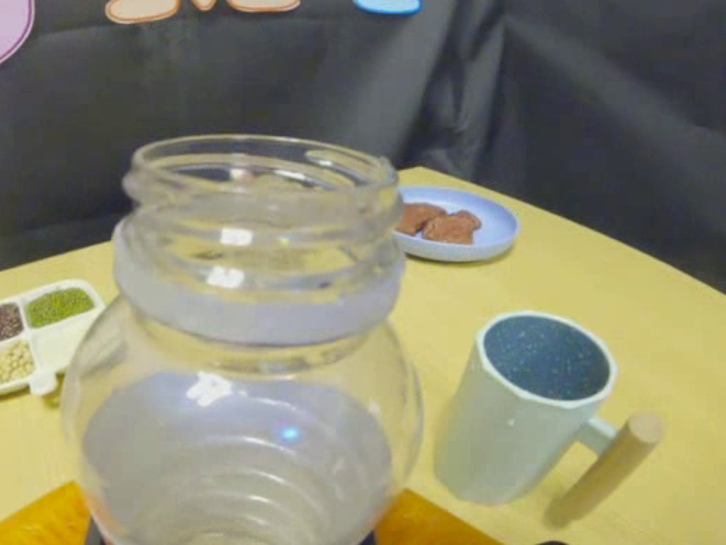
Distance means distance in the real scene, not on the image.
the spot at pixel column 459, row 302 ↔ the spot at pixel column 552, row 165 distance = 71.8 cm.
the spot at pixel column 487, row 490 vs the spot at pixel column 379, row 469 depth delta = 16.1 cm.
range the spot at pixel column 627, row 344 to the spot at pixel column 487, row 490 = 26.7 cm.
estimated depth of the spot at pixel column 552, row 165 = 99.1 cm.
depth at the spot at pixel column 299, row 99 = 73.5 cm.
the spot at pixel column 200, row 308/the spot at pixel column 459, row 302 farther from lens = The spot at pixel column 459, row 302.
